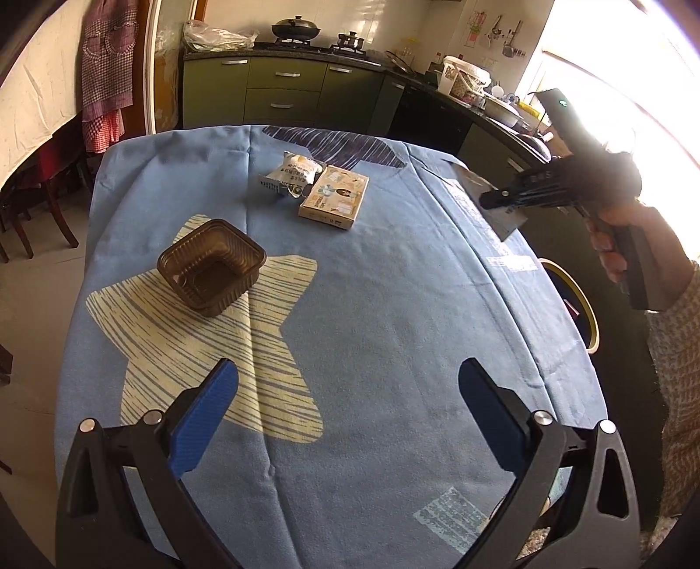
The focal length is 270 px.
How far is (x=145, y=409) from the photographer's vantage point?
0.126 meters

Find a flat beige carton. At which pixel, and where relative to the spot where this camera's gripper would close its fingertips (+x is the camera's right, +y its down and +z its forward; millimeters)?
(335, 197), offset (-13, -133, 154)

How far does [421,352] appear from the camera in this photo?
20.7 cm

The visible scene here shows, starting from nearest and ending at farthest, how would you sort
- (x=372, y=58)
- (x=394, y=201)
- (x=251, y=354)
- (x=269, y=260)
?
(x=251, y=354) → (x=269, y=260) → (x=394, y=201) → (x=372, y=58)

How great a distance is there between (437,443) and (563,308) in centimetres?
30.5

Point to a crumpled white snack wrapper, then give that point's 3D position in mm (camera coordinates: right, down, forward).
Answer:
[291,173], at (-60, -122, 267)

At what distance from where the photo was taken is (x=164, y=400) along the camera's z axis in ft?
0.442

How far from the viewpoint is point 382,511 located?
12.6 cm

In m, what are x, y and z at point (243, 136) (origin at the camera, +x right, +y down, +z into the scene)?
(-0.151, -0.218, 0.326)

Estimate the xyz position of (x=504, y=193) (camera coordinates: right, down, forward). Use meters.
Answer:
(0.162, -0.097, 0.231)

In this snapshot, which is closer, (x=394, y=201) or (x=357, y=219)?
(x=357, y=219)

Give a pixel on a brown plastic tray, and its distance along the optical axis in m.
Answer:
(212, 267), 0.206 m

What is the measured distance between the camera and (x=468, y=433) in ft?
0.561

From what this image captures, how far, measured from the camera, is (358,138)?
1.285 ft

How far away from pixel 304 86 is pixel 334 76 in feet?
0.669

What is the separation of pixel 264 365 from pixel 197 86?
1723 millimetres

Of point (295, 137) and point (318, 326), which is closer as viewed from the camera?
point (318, 326)

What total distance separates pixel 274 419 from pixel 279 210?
20.4 centimetres

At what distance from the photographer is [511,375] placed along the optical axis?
21.4 centimetres

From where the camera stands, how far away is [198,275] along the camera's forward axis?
0.197 metres
